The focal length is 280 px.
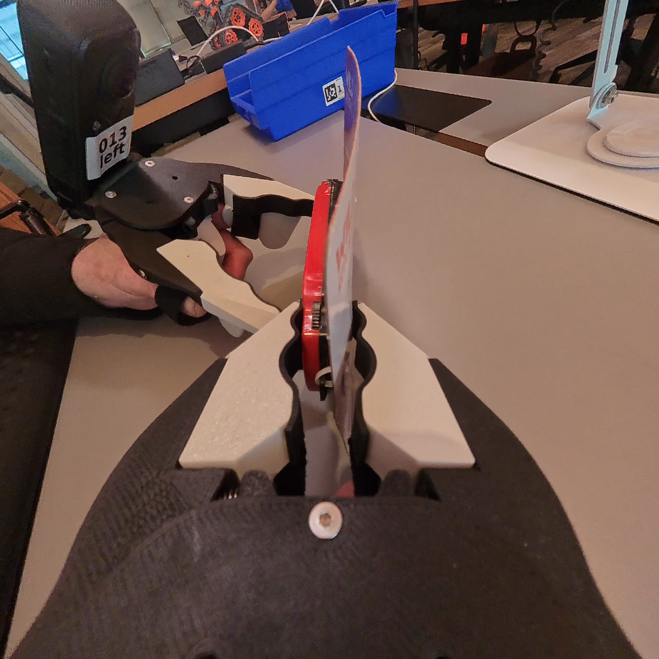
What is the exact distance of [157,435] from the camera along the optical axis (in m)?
0.068

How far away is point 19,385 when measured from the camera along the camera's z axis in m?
0.257

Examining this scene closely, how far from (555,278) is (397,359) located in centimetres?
18.1

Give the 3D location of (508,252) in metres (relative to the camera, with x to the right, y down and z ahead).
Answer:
(0.145, -0.063, 0.224)

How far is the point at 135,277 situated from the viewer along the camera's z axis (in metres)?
0.202

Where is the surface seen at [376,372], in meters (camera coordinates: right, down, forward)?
(0.015, 0.014, 0.088)

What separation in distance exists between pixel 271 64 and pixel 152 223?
1.464 ft

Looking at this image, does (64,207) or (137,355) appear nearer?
(64,207)

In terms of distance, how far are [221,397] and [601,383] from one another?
0.196 metres

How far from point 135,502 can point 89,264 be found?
24.1 cm

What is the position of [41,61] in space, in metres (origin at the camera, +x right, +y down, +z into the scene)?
(-0.120, -0.112, 0.115)

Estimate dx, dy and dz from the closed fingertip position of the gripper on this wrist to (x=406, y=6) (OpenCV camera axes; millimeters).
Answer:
(494, -2048, 1614)

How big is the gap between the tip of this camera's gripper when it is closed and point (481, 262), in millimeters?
148

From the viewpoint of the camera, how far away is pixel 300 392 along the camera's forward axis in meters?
0.200

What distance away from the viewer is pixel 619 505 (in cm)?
12.3

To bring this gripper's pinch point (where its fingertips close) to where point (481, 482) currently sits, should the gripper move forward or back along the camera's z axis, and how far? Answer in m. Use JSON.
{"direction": "back", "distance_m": 0.093}

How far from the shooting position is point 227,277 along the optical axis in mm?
164

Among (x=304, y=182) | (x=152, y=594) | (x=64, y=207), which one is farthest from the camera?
(x=304, y=182)

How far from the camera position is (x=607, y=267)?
0.632ft

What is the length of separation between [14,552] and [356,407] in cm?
26.3

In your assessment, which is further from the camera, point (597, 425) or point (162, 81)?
point (162, 81)

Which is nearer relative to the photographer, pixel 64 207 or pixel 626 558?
pixel 626 558

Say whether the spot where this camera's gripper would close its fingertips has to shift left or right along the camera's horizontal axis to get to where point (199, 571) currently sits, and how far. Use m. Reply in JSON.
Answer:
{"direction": "left", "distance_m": 0.021}

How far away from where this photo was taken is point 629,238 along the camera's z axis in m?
0.202

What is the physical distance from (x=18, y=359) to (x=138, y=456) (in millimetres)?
348

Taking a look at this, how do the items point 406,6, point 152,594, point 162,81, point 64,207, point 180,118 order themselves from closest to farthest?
point 152,594 → point 64,207 → point 162,81 → point 180,118 → point 406,6

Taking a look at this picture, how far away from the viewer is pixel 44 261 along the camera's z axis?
0.781ft
